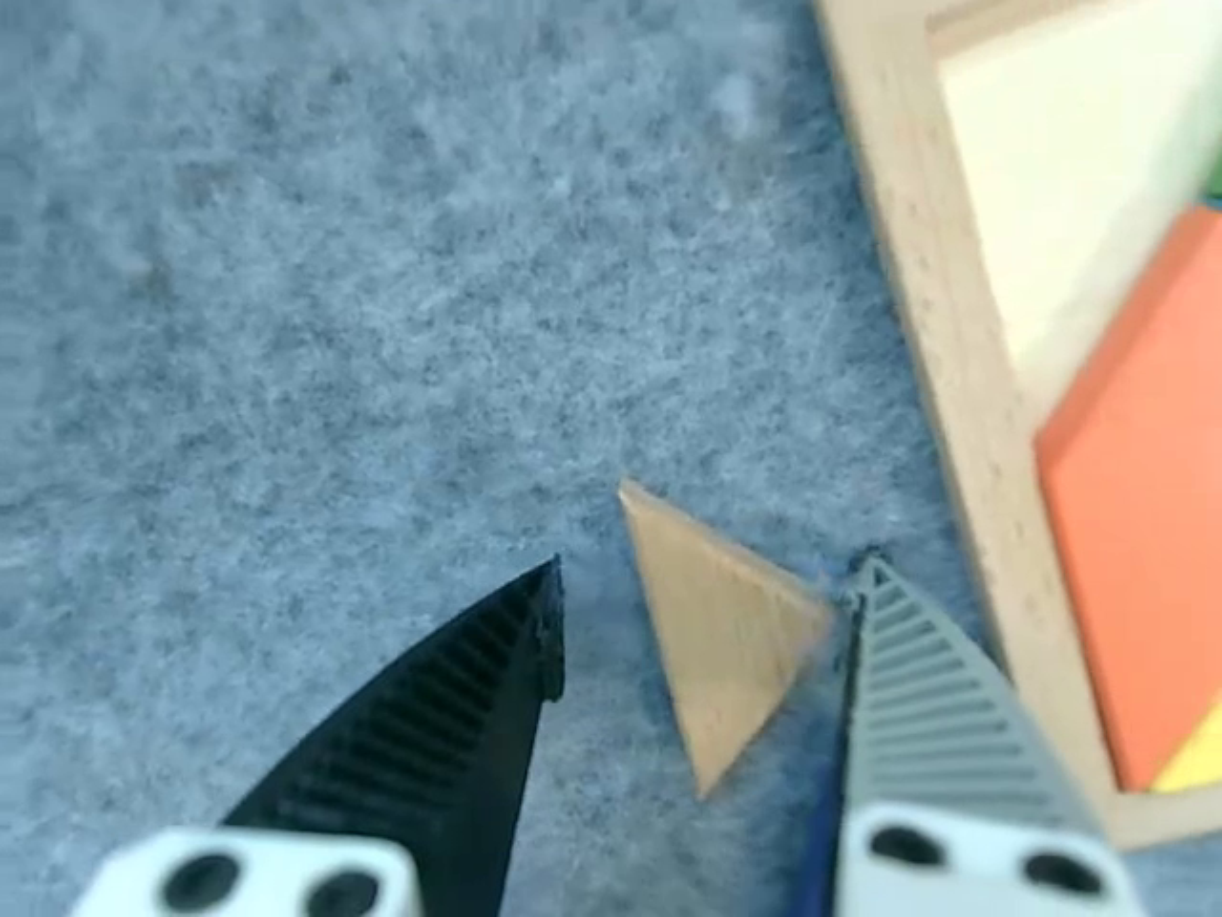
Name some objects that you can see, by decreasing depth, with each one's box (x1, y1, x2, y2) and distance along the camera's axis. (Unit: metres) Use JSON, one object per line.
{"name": "wooden triangle block", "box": [619, 481, 832, 797], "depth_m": 0.117}
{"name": "yellow block", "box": [1151, 697, 1222, 793], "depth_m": 0.110}
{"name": "orange block", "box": [1037, 206, 1222, 791], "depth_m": 0.101}
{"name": "wooden tray", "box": [813, 0, 1222, 848], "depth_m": 0.097}

